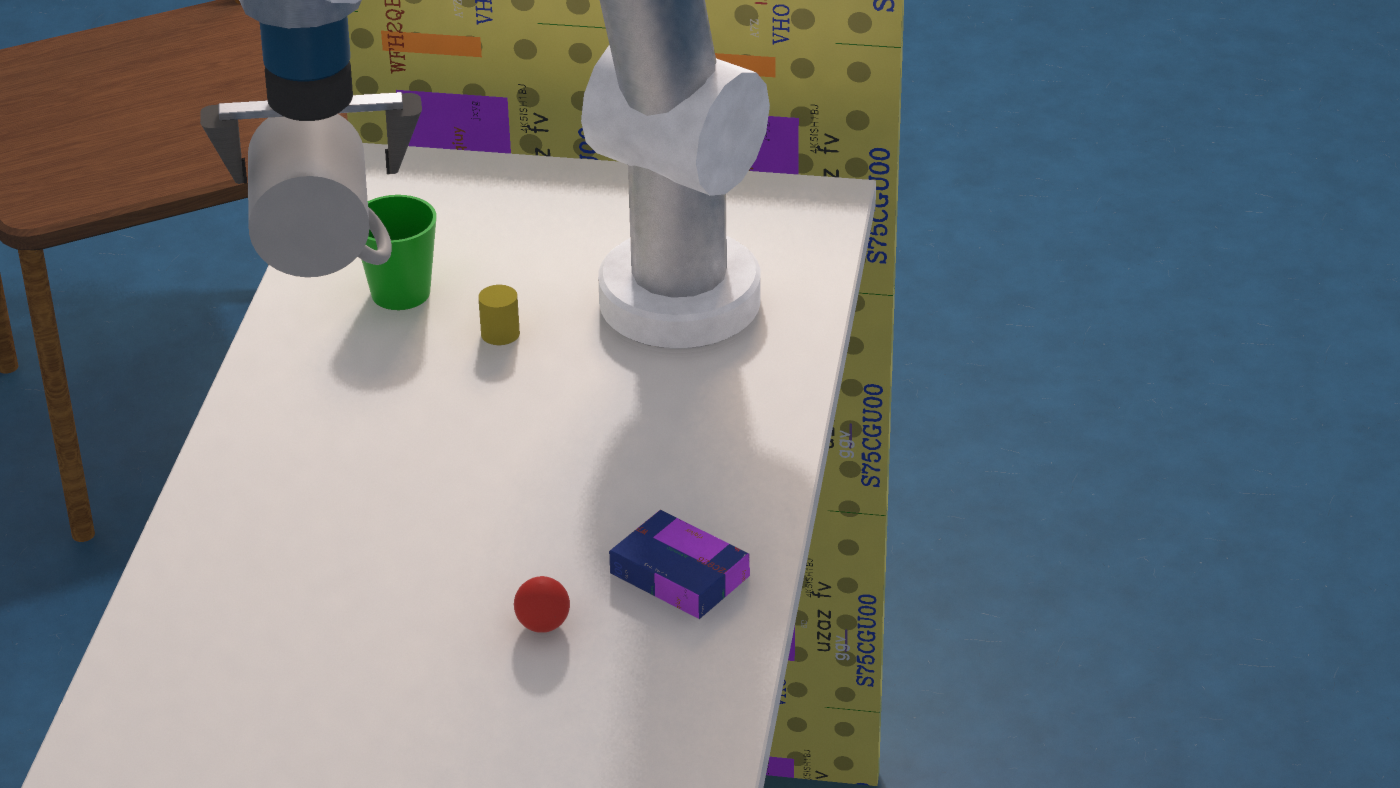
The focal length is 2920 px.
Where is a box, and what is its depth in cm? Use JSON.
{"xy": [679, 564], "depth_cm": 217.1}
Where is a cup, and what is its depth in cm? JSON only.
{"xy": [408, 252], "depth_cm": 243.1}
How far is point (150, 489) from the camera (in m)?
3.656
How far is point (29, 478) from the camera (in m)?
3.677
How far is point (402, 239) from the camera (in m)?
2.422
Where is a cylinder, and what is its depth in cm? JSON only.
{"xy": [499, 314], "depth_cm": 241.3}
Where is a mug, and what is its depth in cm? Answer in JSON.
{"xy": [311, 197], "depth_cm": 194.5}
